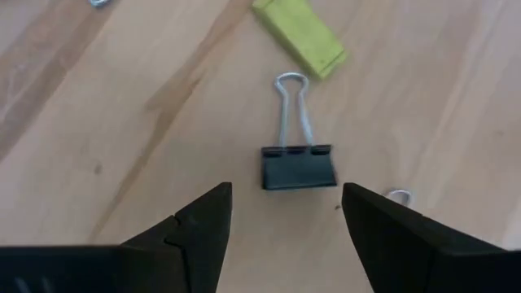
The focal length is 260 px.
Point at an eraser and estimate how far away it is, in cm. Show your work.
Pixel: (290, 19)
Edges: (282, 45), (317, 17)
Size in the image = √((317 - 282)² + (45 - 17)²) = 45 px
Physical size ≈ 2.2 cm
Depth = focal length · physical size / size in the image = 260 · 2.2 / 45 = 12.7 cm
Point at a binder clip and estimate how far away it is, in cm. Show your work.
Pixel: (297, 166)
Edges: (291, 72), (300, 188)
Size in the image = √((300 - 291)² + (188 - 72)²) = 116 px
Physical size ≈ 5.7 cm
Depth = focal length · physical size / size in the image = 260 · 5.7 / 116 = 12.8 cm
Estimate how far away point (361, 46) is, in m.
0.14
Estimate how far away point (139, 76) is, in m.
0.12
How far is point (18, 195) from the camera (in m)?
0.11
